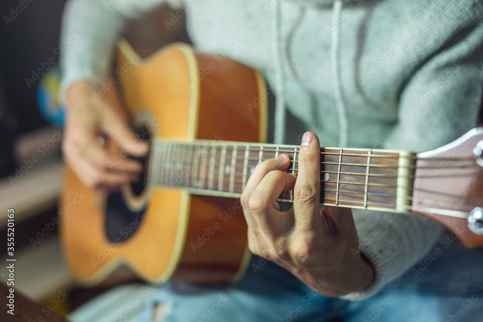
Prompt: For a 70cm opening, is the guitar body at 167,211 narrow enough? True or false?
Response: True.

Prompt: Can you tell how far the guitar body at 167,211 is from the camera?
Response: About 65.8cm from the camera.

